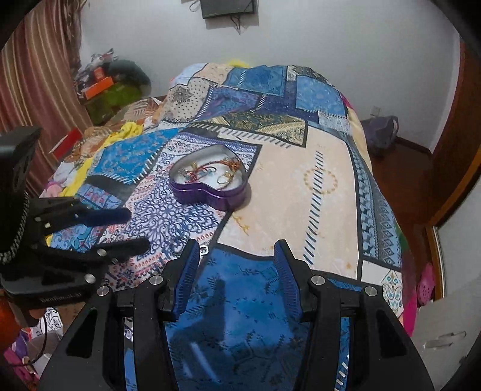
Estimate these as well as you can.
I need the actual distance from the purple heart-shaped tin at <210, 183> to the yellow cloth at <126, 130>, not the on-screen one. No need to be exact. 63 cm
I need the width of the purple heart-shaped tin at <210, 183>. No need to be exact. 10 cm
